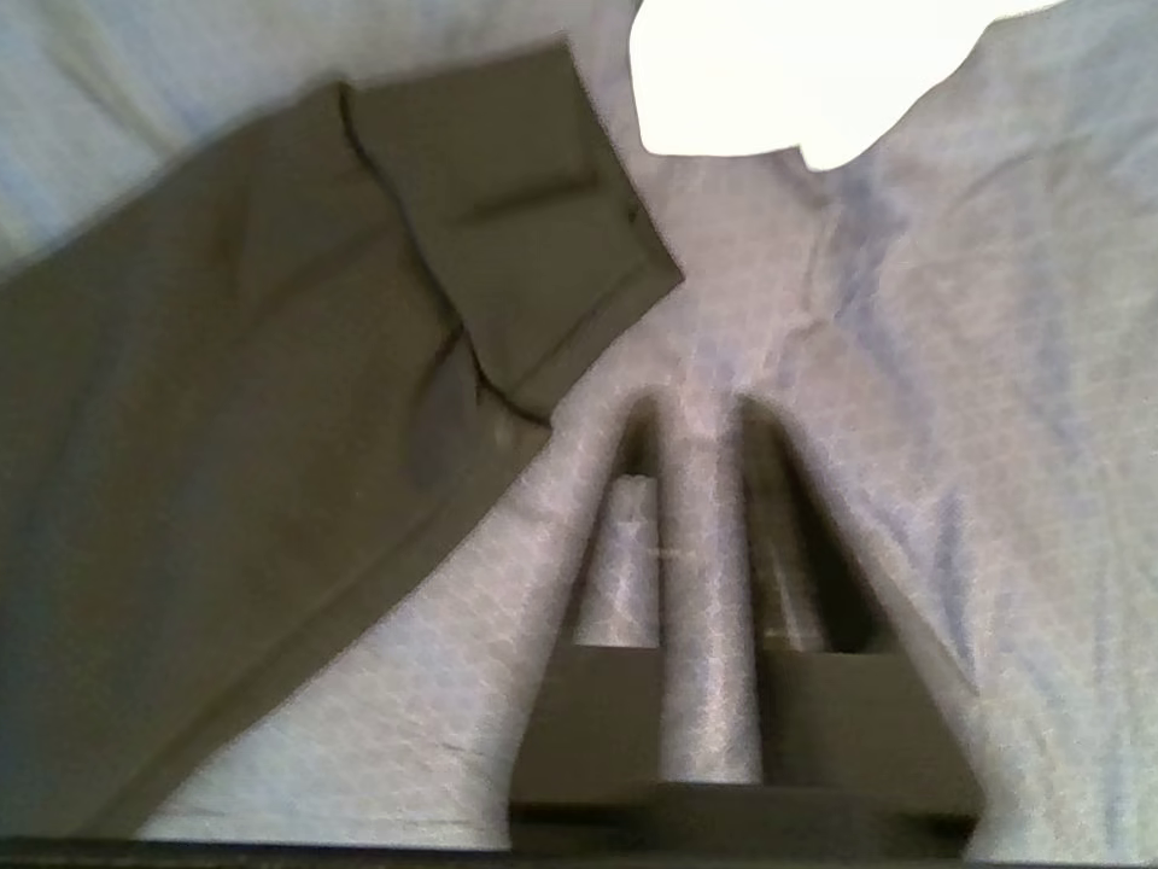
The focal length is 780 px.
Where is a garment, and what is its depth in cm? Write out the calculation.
Location: (197, 436)
Opposite edges: (74, 241), (335, 652)
Span in pixels = √((335 − 74)² + (652 − 241)²) = 487 px
Actual span ≈ 15.5 cm
Distance from the camera = focal length × actual span / span in pixels = 780 × 15.5 / 487 = 24.8 cm
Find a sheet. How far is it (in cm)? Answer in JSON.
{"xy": [1054, 311], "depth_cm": 25.3}
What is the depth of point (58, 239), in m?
0.245
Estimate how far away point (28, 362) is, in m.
0.241
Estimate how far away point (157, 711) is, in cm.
23.2
